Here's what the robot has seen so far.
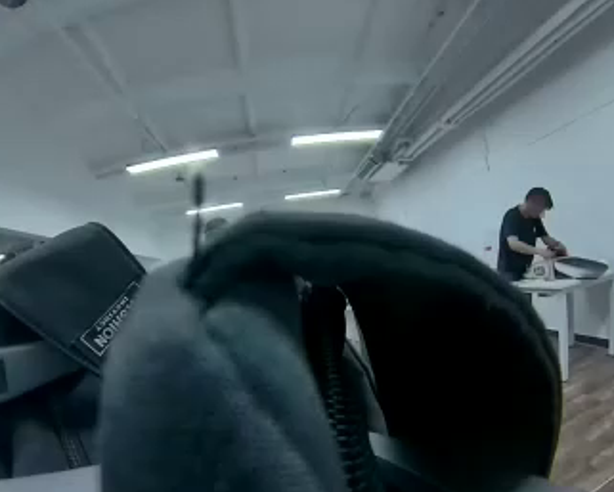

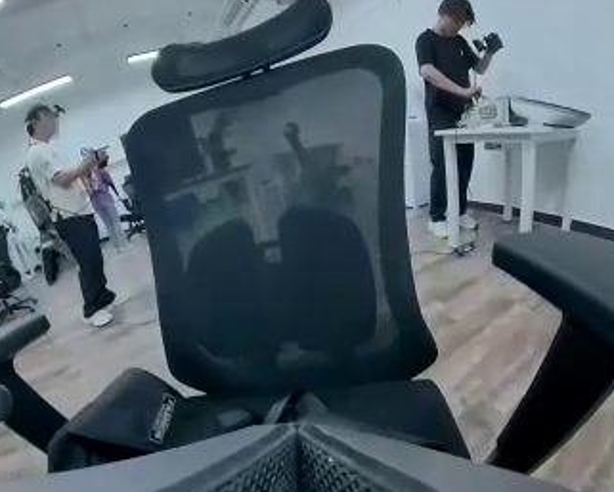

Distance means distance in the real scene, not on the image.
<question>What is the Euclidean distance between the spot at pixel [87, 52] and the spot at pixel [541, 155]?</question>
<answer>6.18 m.</answer>
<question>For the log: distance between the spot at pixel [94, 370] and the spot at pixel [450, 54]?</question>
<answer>2.89 m.</answer>
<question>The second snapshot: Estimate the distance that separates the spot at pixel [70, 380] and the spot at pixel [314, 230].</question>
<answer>1.75 m.</answer>
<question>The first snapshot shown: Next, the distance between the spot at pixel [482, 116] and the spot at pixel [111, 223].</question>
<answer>6.53 m.</answer>
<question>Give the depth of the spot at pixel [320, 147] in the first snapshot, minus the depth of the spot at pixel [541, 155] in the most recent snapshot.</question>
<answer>3.78 m.</answer>
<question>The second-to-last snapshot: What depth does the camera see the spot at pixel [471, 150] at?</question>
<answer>3.82 m.</answer>
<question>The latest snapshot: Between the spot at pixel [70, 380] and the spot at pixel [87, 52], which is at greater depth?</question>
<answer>The spot at pixel [87, 52].</answer>
